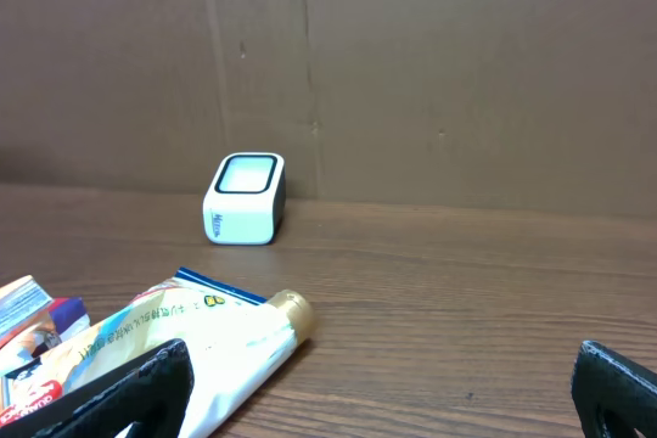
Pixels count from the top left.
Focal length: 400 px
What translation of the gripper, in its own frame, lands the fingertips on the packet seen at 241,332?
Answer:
10.7 centimeters left; 13.5 centimeters down; 16.6 centimeters forward
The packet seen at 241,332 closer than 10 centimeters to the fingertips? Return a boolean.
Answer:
false
